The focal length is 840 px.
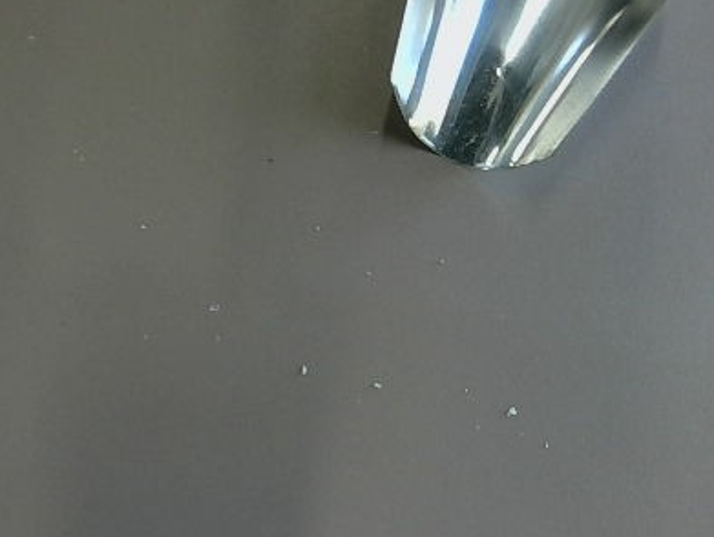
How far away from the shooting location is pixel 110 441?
32.9cm

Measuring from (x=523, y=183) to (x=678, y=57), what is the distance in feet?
0.264

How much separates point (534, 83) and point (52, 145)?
19.1cm

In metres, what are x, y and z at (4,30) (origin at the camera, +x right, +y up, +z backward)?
(-0.145, 0.098, -0.337)

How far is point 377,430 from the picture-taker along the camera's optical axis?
32.9 cm

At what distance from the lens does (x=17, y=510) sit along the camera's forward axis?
0.328 metres

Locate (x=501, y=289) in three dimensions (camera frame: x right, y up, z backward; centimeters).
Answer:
(5.6, -0.8, -33.1)

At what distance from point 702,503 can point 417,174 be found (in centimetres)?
16.4

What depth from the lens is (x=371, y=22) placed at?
33.7 centimetres

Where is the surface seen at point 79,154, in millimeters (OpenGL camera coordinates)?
(-112, 46, -335)

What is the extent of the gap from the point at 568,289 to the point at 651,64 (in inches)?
3.78

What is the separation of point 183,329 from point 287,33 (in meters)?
0.126

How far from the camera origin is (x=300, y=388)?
1.081 feet

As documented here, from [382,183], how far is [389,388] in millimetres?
80

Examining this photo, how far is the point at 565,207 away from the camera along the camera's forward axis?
33.3 cm

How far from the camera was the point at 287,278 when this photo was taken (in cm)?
33.2

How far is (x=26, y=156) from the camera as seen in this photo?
335 millimetres

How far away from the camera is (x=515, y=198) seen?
333 millimetres
